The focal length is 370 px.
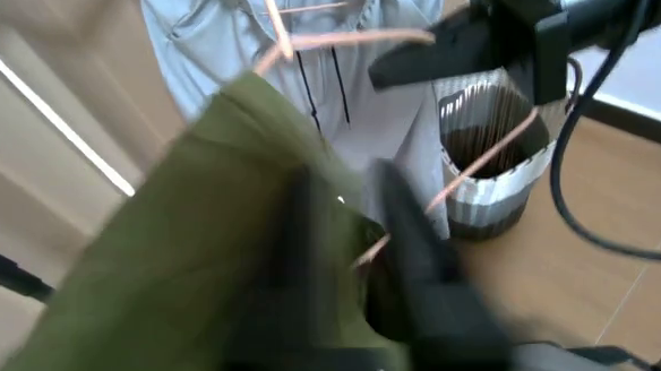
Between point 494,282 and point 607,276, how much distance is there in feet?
0.99

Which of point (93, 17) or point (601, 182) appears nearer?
point (93, 17)

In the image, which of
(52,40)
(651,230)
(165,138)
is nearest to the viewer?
(52,40)

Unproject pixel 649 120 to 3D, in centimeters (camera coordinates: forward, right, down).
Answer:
(127.9, 107.0, -21.9)

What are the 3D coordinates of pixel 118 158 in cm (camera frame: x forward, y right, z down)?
(71.0, -42.0, -5.2)

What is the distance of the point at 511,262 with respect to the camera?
43.24 inches

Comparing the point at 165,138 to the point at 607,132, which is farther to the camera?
the point at 607,132

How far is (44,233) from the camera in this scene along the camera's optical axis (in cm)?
66.7

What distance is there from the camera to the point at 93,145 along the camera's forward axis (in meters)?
0.67

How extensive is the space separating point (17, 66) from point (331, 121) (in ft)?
1.67

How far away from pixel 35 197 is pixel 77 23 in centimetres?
31.6

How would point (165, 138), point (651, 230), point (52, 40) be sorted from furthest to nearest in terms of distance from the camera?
point (651, 230), point (165, 138), point (52, 40)

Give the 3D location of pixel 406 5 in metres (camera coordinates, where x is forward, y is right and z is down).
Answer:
(0.511, 0.103, -0.247)

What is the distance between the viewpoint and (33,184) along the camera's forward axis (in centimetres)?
62.4

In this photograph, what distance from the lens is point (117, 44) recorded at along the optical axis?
2.011 feet

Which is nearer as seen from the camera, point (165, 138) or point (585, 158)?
point (165, 138)

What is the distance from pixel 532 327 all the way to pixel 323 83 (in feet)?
2.80

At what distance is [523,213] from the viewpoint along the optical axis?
1.18 m

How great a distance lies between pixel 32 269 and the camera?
683 mm

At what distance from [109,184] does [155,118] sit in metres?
0.17

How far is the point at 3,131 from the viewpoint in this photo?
563 mm

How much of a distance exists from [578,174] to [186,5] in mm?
1271

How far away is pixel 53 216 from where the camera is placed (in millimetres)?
670
